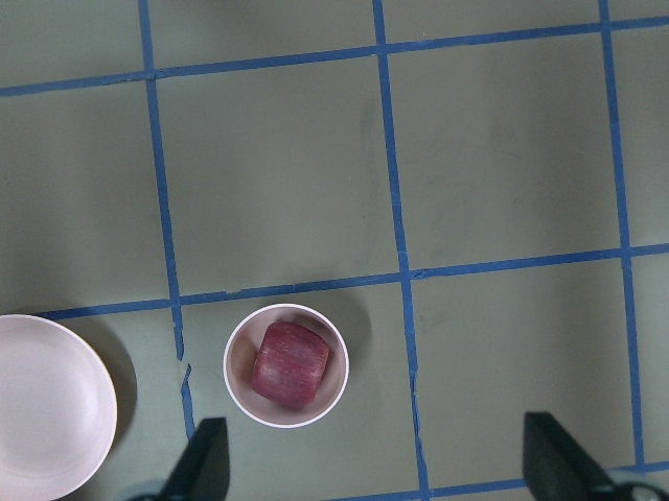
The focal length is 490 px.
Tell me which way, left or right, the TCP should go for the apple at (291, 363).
My answer: left.
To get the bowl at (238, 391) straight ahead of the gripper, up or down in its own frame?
Shift down.
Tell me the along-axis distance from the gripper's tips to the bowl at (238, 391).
Looks like 30 centimeters.
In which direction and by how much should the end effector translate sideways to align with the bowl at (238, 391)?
About 11 centimeters left, I think.
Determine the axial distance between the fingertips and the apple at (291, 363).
29 centimeters forward.
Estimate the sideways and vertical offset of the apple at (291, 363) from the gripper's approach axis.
You'd move 6 centimeters left and 8 centimeters down.
